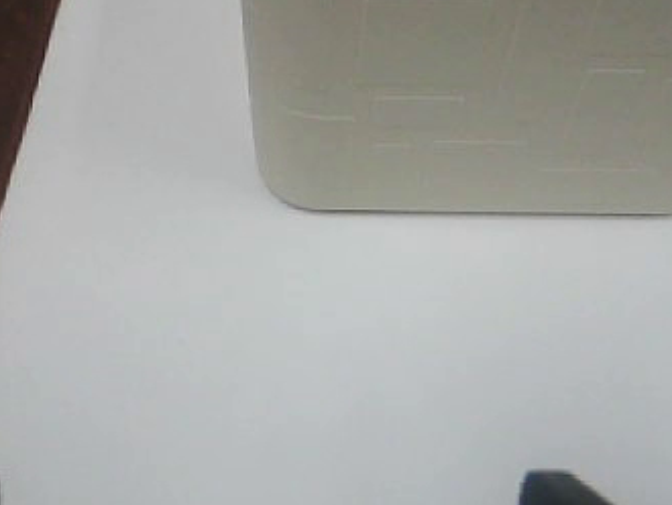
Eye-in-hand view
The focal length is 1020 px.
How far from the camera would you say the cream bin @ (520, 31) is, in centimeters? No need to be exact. Around 38 cm.
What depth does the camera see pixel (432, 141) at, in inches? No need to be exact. Around 17 in.
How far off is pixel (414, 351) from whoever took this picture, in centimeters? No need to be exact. Around 43 cm.
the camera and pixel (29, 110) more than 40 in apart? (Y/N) N.
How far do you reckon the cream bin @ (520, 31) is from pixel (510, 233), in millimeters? Around 116 mm.
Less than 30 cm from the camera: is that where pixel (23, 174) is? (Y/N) N.
